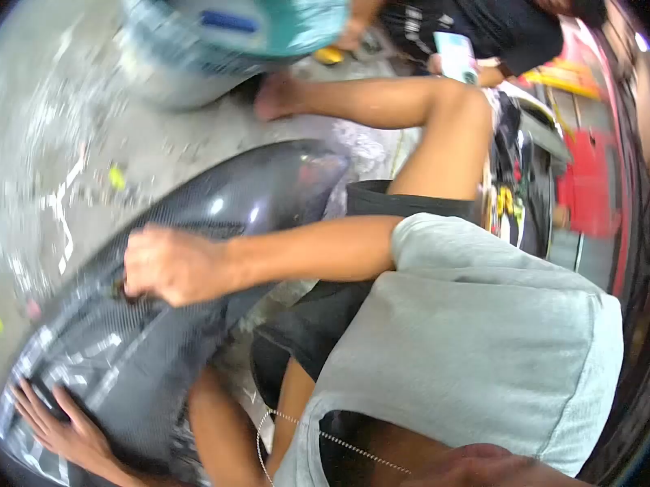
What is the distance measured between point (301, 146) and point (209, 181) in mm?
238

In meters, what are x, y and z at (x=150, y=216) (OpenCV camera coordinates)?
(-0.229, -0.035, 0.269)

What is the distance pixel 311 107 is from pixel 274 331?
0.449 meters

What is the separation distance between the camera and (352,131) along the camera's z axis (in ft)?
2.477

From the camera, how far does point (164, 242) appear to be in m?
0.207

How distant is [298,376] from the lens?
1.096 ft

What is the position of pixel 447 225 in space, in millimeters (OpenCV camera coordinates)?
(132, -19, 247)

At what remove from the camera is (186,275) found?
21.3 centimetres

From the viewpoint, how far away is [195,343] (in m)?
0.273

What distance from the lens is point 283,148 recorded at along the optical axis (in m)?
0.463

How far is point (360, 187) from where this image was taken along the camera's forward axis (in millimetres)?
484

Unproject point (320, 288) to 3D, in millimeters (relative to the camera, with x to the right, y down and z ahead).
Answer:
(-7, 84, 460)

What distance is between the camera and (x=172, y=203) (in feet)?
0.951

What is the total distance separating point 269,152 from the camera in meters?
0.436
